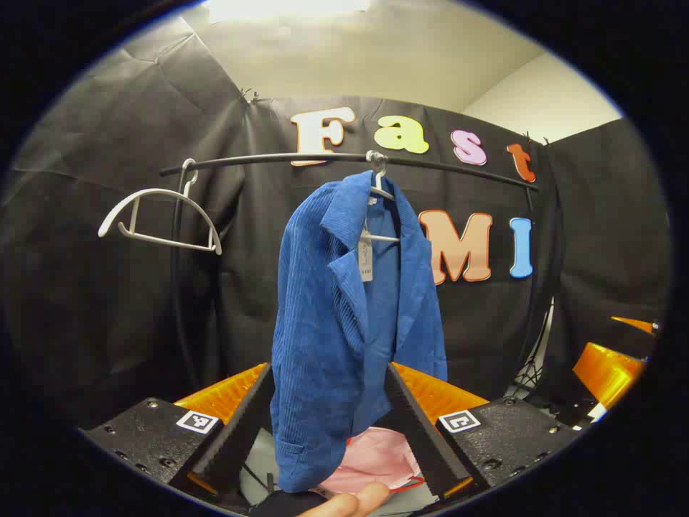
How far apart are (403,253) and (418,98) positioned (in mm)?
1976

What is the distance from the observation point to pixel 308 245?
0.243m

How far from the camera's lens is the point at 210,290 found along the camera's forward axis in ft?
2.134

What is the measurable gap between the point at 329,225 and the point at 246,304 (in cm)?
61.4

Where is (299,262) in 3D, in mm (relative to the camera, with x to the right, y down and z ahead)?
(-46, 5, 233)

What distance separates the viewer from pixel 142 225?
1.085 ft

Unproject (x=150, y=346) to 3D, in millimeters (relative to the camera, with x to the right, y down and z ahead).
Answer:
(-432, 225, 339)

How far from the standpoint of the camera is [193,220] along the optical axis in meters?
0.525

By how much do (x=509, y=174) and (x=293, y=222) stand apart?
107.9 centimetres

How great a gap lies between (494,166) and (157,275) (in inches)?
50.87

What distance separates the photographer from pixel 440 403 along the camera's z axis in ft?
0.278

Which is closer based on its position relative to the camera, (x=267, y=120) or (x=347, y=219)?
(x=347, y=219)

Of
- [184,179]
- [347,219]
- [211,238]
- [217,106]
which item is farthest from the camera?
[217,106]

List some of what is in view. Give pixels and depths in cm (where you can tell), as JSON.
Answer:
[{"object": "pink laundry hamper", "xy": [377, 459]}, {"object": "empty white hanger", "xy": [159, 196]}, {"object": "blue corduroy jacket", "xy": [331, 322], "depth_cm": 25.4}, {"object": "black rail", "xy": [274, 157], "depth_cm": 34.8}]

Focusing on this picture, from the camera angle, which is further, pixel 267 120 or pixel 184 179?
pixel 267 120

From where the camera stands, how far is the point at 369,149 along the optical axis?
0.767m

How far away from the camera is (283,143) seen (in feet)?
2.491

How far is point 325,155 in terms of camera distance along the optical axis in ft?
1.198
